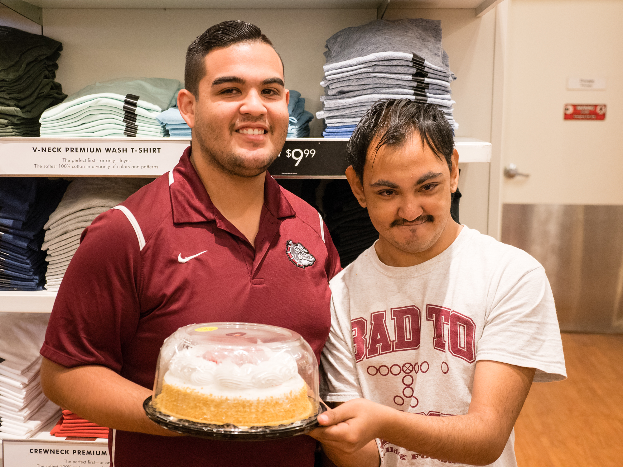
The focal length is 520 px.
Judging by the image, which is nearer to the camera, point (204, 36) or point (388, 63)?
point (204, 36)

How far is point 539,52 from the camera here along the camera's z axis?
4.23m

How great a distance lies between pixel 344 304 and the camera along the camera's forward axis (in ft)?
4.54

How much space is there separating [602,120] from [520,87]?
0.73 metres

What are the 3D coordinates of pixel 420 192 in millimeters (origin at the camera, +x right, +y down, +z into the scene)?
(256, -96, 1229)

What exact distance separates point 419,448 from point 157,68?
1.84 meters

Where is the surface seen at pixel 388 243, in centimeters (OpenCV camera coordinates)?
(20, 3, 137)

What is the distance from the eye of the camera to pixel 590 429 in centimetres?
338

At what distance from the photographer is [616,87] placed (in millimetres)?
4266

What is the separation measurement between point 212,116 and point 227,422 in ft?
2.38

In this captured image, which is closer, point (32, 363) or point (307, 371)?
point (307, 371)

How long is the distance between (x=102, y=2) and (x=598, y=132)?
391 cm

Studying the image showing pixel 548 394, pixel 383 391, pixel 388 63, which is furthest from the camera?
pixel 548 394

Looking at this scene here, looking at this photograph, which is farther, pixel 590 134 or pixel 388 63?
pixel 590 134

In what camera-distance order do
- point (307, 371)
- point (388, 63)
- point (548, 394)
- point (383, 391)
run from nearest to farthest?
point (307, 371)
point (383, 391)
point (388, 63)
point (548, 394)

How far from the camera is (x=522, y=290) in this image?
1188 millimetres

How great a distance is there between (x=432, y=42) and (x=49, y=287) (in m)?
1.61

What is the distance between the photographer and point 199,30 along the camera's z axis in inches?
85.8

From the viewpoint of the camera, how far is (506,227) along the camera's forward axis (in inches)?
180

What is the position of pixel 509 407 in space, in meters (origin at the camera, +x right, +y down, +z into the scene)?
(0.43, 0.37, 1.12)

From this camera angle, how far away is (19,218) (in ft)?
6.13

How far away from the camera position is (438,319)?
1243mm

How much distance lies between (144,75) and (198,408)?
5.63 feet
